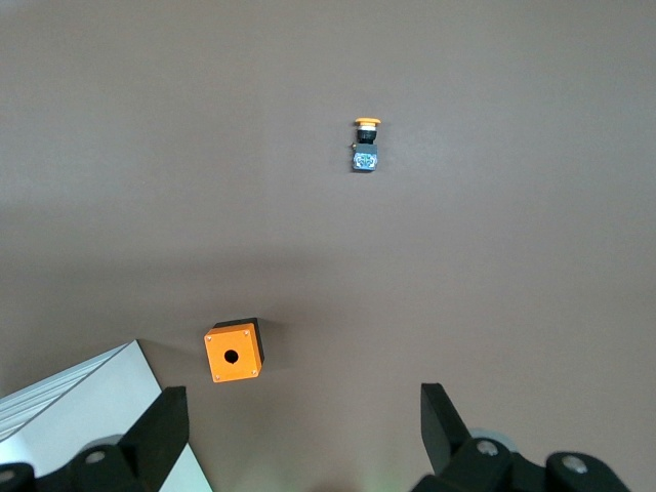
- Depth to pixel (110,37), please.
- 60.4 centimetres.
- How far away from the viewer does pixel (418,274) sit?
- 64.9 centimetres.
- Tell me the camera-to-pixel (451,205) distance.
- 63.4 centimetres.
